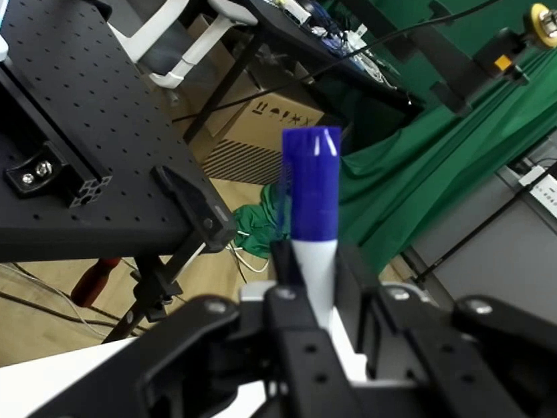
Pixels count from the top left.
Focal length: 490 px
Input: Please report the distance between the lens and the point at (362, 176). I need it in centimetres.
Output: Its depth is about 244 cm.
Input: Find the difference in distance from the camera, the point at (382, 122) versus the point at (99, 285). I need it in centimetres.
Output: Around 207 cm deeper.
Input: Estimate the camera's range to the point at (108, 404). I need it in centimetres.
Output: I'd say 9 cm.
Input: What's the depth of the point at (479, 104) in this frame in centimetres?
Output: 222 cm.
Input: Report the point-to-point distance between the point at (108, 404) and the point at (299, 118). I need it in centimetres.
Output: Looks like 225 cm.
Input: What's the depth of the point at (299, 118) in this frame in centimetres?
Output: Approximately 229 cm.
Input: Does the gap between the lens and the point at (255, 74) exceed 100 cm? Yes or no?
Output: Yes.
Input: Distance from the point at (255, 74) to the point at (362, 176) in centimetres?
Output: About 75 cm.
